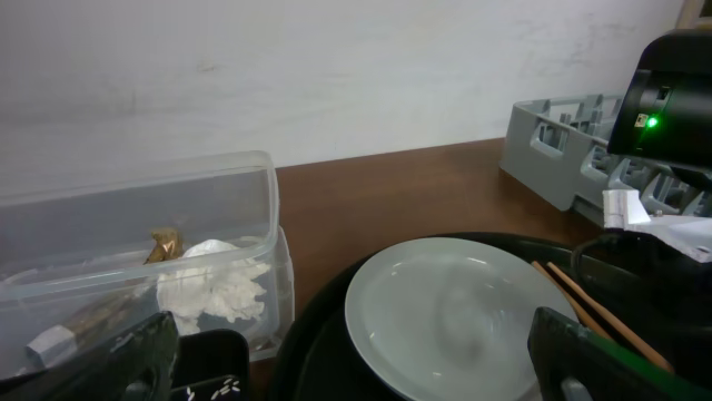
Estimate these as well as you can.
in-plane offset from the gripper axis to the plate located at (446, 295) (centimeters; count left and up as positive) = (-8.4, -15.3)
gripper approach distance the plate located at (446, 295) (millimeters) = 192
